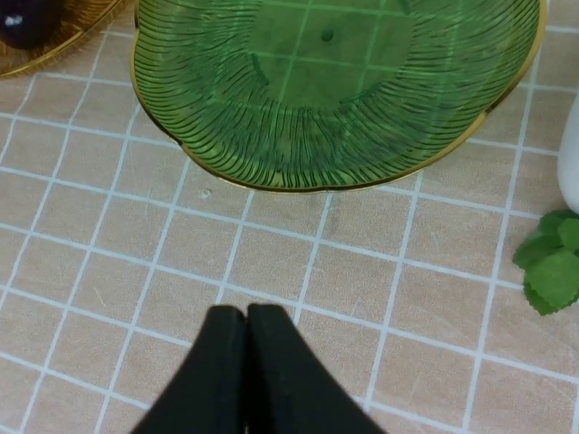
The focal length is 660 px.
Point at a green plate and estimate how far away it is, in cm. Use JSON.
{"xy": [341, 21], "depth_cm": 42.4}
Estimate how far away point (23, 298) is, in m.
0.427
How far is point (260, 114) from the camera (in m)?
0.415
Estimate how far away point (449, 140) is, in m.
0.349
